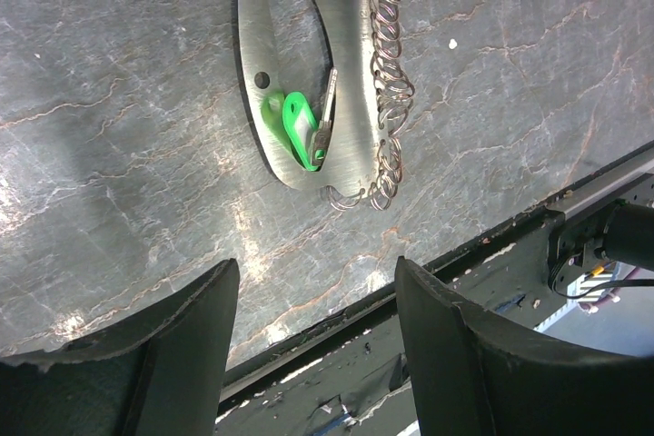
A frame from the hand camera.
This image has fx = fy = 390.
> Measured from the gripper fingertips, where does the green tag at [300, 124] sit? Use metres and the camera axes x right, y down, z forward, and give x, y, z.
(-0.009, -0.067, 0.051)
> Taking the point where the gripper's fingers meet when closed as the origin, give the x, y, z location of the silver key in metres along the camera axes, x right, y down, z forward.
(0.002, -0.064, 0.066)
